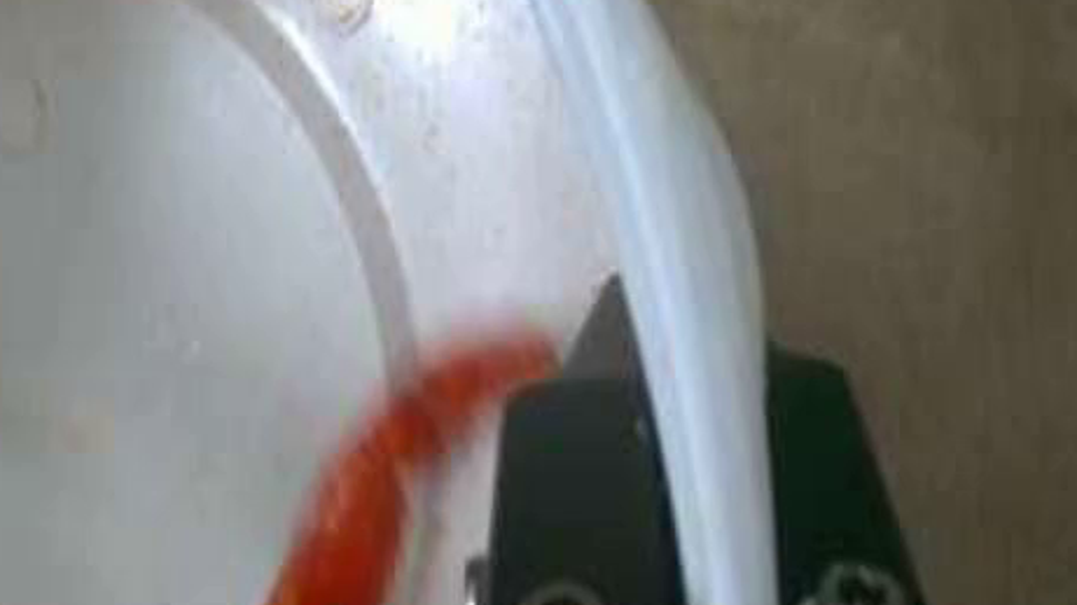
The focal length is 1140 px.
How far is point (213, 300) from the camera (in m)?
0.196
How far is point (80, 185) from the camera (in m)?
0.198
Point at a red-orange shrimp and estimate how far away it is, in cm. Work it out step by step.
Position in the image: (332, 582)
Opposite edges: (312, 504), (399, 563)
Size in the image = √((399 - 312)² + (563 - 504)²) = 105 px
True size ≈ 1.7 cm
Distance from the camera = focal length × true size / size in the image = 1140 × 1.7 / 105 = 18.5 cm
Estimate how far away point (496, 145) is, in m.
0.180
